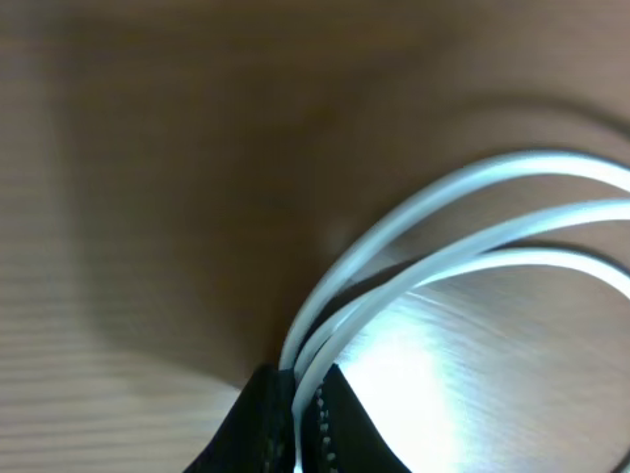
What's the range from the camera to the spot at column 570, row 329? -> It's 0.092 m away.
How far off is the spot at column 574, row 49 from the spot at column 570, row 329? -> It comes to 0.056 m.
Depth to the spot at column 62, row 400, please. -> The spot at column 62, row 400 sits about 0.093 m away.
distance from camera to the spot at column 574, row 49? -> About 0.075 m.
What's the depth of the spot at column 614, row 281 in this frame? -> Estimated at 0.088 m.
